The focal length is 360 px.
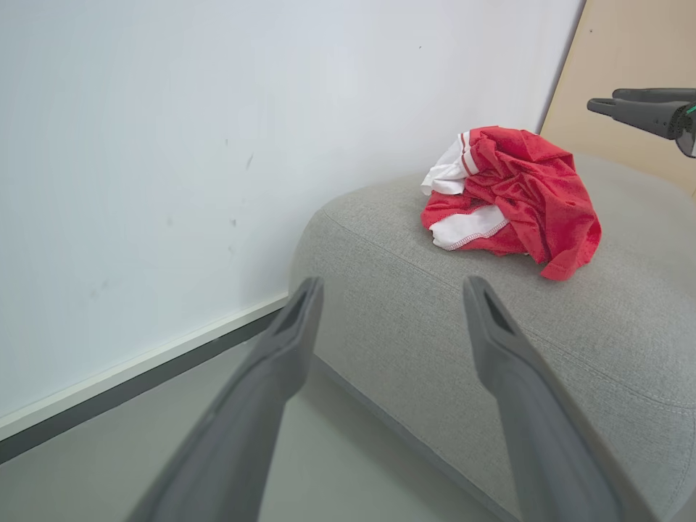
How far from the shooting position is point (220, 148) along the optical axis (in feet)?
1.700

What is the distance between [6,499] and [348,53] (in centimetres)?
76.6

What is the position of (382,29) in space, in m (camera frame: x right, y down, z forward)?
(0.059, -0.394, 0.607)

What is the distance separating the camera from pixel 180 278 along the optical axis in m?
0.567

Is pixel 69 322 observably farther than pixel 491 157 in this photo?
Yes

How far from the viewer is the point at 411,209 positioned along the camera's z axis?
1.613 ft

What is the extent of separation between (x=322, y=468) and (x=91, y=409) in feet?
1.131

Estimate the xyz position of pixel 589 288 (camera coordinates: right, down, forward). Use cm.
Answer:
(27.3, 3.0, 36.8)

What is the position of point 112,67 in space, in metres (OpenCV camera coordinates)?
(-0.242, -0.200, 0.392)

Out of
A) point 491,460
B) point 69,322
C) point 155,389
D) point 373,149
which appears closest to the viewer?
point 491,460

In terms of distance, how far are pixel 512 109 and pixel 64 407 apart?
1.310 metres

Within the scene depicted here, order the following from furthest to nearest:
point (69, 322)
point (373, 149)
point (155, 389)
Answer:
1. point (373, 149)
2. point (155, 389)
3. point (69, 322)

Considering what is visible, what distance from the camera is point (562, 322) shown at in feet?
1.117

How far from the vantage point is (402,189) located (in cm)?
54.6

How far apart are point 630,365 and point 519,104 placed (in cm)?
108.6

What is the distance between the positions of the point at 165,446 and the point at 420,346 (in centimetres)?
39.6

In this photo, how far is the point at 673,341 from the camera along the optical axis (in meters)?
0.313

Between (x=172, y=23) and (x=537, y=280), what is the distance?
493 millimetres

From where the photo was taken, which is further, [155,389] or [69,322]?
[155,389]

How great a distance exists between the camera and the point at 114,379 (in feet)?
1.793

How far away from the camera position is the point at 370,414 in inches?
23.40

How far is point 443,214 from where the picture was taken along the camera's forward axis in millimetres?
419

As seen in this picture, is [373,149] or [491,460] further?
[373,149]
